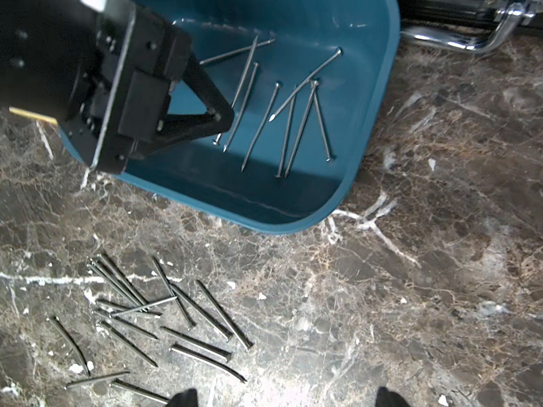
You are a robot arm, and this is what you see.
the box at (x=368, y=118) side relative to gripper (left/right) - Right.
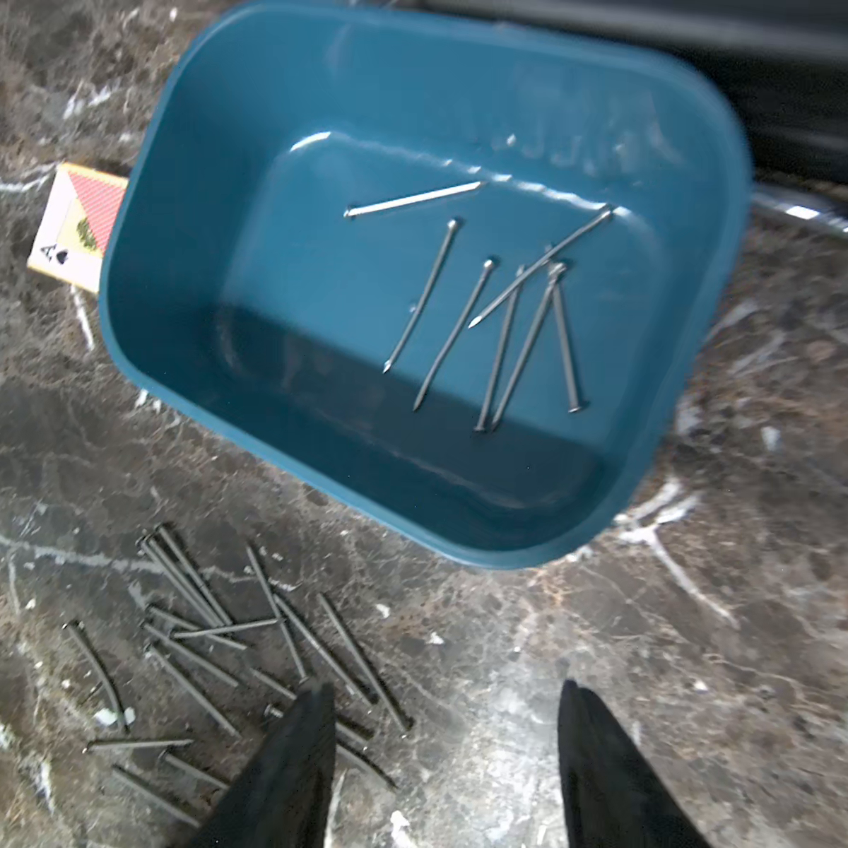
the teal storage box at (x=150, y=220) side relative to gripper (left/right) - Left.
